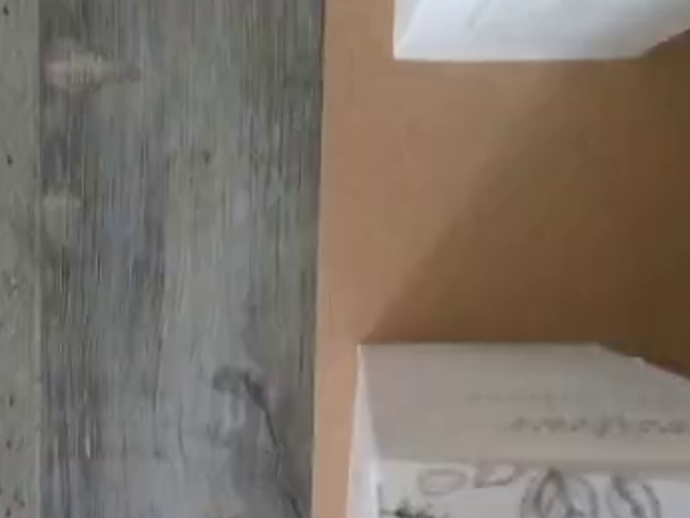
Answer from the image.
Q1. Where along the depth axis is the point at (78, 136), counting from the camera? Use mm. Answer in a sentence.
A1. It's roughly 394mm from the lens.

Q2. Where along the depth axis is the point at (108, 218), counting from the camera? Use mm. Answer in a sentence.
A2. It's roughly 396mm from the lens.

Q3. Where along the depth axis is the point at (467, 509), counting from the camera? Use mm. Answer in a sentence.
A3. It's roughly 146mm from the lens.

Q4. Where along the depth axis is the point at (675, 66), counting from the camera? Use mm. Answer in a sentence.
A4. It's roughly 328mm from the lens.

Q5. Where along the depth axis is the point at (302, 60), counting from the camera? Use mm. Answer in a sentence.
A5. It's roughly 397mm from the lens.

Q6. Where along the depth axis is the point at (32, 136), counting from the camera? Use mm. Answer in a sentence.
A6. It's roughly 393mm from the lens.

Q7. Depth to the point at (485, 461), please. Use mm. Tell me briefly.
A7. Close to 148mm.

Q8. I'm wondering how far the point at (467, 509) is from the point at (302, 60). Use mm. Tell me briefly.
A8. Roughly 271mm.

